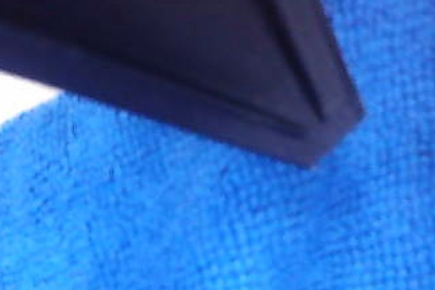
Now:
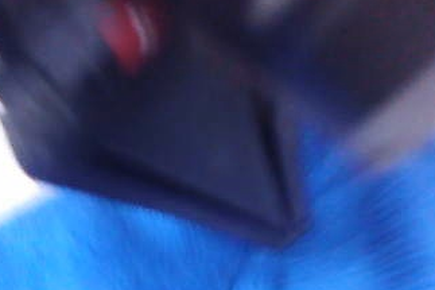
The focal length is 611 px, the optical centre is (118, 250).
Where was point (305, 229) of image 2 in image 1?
moved
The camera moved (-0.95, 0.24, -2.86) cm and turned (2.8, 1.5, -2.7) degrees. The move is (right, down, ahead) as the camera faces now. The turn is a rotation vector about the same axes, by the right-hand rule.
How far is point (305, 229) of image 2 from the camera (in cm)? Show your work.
Same point in image 1: it moved, so can't triangulate
Depth: about 15.0 cm
